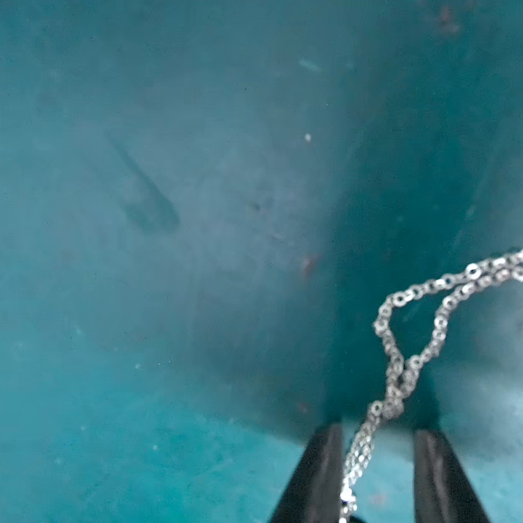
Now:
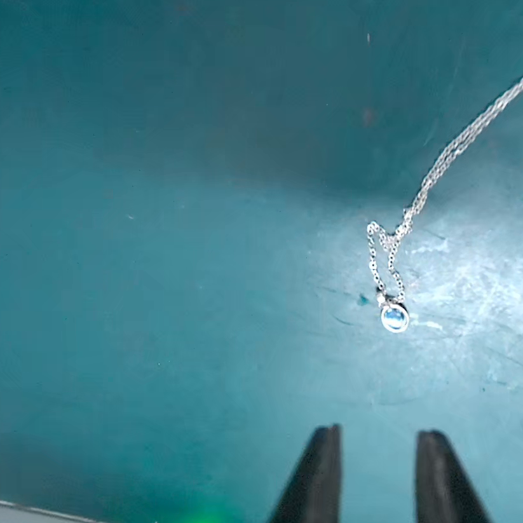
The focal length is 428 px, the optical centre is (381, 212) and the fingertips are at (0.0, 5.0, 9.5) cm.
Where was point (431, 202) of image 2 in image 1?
[415, 401]
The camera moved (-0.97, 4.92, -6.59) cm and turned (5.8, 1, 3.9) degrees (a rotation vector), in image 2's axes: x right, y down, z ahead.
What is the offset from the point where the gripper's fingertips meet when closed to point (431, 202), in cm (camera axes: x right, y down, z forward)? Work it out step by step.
In image 1: (415, 401)
Lens distortion: small
With the camera's turn undone = (415, 401) rotated by (-5.8, -1, -3.9) degrees = (424, 452)
Shift in y = 452 − 202 = 250 px
Pixels from centre = 452 − 212 = 240 px
Depth = (focal length × move down − pixels from centre × move ahead) / shift = (428 × 4.92 − 240 × (-6.59)) / 250 = (2105.76 − (-1581.6)) / 250 = 3687.36 / 250 = 14.7 cm
Right of the camera = (x − centre x) × depth / focal length = (431 − 381) × 14.7 / 428 = 1.7 cm
Down from the camera = (y − centre y) × depth / focal length = (202 − 212) × 14.7 / 428 = -0.3 cm
From the fingertips = (right, down, depth) − fingertips = (1.7, -0.3, 14.7) − (0.0, 5.0, 9.5) = (1.7, -5.3, 5.2) cm
Between the fingers? no
